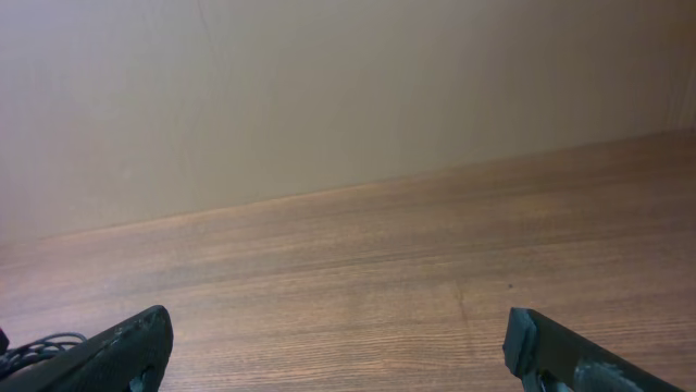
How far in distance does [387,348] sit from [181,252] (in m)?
0.378

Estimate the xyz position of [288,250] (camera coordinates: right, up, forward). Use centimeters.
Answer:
(-7.6, -7.7, 48.1)

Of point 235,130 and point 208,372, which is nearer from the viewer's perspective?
point 208,372

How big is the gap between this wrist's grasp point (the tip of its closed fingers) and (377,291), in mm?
287

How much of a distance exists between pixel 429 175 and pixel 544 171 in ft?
0.569

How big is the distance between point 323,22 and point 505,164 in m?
0.365

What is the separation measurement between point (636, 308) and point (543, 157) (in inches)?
13.22

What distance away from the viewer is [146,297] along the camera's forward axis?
0.450 meters

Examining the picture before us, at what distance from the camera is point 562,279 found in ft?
1.092

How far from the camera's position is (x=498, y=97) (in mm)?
557

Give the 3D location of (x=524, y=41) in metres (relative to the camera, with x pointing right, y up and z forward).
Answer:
(0.267, 0.227, 0.520)

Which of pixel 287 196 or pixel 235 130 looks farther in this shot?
pixel 287 196

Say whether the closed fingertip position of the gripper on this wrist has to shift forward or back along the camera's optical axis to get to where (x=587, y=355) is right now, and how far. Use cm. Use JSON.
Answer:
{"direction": "back", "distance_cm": 2.7}

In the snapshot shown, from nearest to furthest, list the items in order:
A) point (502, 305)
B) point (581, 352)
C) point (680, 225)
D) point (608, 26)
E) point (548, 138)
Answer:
1. point (581, 352)
2. point (502, 305)
3. point (680, 225)
4. point (608, 26)
5. point (548, 138)

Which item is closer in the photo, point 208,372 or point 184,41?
point 208,372

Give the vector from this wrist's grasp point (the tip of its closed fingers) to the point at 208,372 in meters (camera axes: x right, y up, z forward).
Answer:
(-0.125, -0.128, 0.226)

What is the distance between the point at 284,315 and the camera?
14.53 inches

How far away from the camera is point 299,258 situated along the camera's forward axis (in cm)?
45.8

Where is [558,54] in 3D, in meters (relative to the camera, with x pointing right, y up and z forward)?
(0.321, 0.210, 0.526)

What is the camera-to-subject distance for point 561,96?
0.552m

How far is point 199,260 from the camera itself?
1.663ft

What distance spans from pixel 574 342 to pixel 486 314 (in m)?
0.267

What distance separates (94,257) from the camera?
588mm

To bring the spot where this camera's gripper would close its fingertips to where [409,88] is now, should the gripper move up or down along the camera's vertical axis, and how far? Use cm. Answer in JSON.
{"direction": "up", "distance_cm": 20.2}

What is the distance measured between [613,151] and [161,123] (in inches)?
28.99

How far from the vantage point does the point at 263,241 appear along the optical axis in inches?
20.48

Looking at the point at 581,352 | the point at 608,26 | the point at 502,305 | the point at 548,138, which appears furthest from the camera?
the point at 548,138
